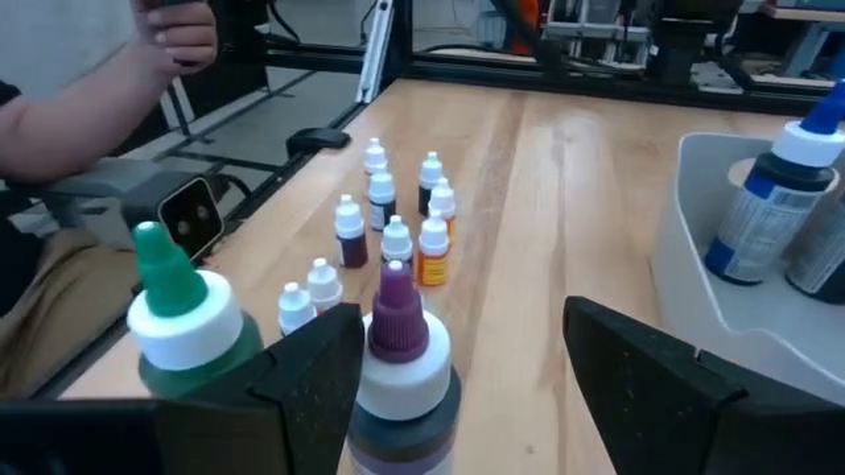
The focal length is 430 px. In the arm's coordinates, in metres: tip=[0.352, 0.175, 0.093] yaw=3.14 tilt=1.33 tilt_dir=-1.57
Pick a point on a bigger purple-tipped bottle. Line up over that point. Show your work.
Bigger purple-tipped bottle: at (395, 356)
Spot straight below the gripper: (462, 379)
Gap right in the image ≈ -0.018 m
Gap up in the image ≈ -0.009 m (measured in the arm's xy plane; from this camera angle, the point appears above the landing spot)
Image right, in the arm's axes = (cos(yaw), sin(yaw)) = (cos(3.14), sin(3.14)) = (-1.000, 0.002)
Image up, in the arm's axes = (-sin(yaw), cos(yaw)) = (-0.002, -1.000)
Move = gap right × image right + gap up × image up = -0.018 × (-1.000, 0.002) + (-0.009) × (-0.002, -1.000) = (0.018, 0.009) m
Target = tip + move = (0.352, 0.175) + (0.018, 0.009) = (0.370, 0.184) m
Distance to move = √(0.018² + 0.009²) = 0.02012 m
Already lined up (within 0.02 m)? 0.02012 ≥ 0.02, so no
